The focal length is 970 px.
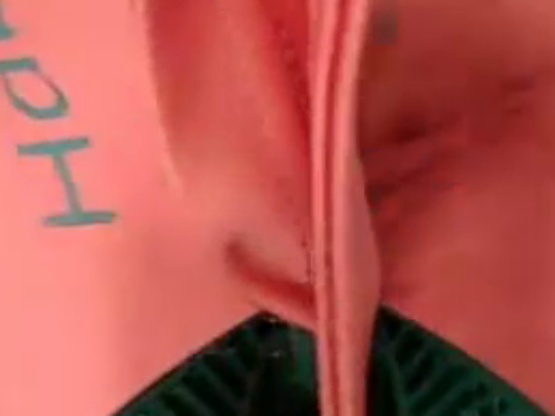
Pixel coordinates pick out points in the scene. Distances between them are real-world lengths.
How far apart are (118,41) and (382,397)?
4.26 inches

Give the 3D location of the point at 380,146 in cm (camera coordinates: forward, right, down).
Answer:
(19.3, 2.0, -1.2)

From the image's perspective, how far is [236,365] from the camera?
0.12 m

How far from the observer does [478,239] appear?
0.618 feet

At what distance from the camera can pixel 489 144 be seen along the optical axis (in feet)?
0.63

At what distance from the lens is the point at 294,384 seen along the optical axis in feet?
0.40

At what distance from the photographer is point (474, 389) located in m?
0.11

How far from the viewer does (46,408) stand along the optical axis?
0.20 metres

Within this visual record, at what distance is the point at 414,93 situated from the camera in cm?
19.3

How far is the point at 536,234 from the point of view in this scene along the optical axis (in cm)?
18.8

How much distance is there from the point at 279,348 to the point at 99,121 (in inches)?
3.58

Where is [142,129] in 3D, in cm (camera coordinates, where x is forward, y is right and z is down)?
(19.8, -2.7, -1.6)

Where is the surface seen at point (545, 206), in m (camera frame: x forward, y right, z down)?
(0.188, 0.053, 0.000)

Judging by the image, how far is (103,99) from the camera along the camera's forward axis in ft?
0.66
